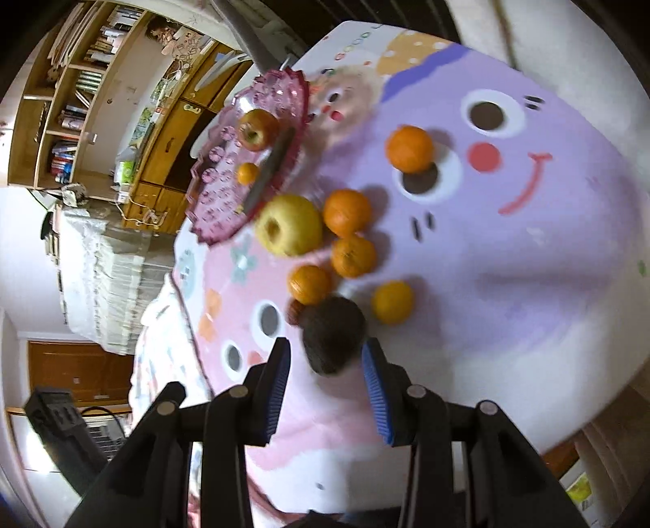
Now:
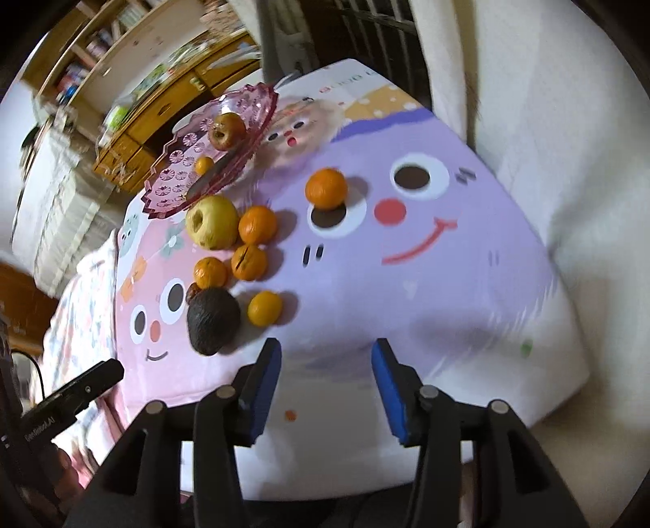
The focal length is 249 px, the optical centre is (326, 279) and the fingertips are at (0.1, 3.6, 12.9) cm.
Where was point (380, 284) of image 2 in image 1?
[508, 237]
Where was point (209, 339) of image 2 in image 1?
[337, 355]
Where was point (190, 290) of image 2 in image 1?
[290, 308]
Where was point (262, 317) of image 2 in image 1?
[396, 312]
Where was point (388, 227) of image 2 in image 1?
[490, 174]
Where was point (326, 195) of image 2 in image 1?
[416, 156]
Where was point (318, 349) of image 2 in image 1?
[464, 328]
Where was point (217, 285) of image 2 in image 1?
[325, 293]
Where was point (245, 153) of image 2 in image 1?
[298, 140]
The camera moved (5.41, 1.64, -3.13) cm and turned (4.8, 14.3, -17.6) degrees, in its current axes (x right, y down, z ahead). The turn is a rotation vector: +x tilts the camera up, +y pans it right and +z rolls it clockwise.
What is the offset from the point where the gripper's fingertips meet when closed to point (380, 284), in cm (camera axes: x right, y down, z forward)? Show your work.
In image 1: (508, 237)
Lens distortion: too large to triangulate
Estimated depth ≈ 22.3 cm
Right of the camera ≈ 5.0 cm
Down from the camera ≈ 0.4 cm
From the fingertips = (right, down, depth) - fingertips = (5.0, 0.4, 22.3) - (0.1, 3.6, 12.9) = (4.9, -3.2, 9.4) cm
Is that point where the fingertips would close? no
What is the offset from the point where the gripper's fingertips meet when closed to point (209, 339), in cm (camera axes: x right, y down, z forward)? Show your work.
In image 1: (337, 355)
Lens distortion: too large to triangulate
Estimated depth ≈ 22.8 cm
Right of the camera ≈ -11.8 cm
Down from the camera ≈ 6.1 cm
From the fingertips = (right, down, depth) - fingertips = (-11.8, 6.1, 22.8) - (0.1, 3.6, 12.9) = (-11.9, 2.5, 9.9) cm
Is that point where the fingertips would close? no
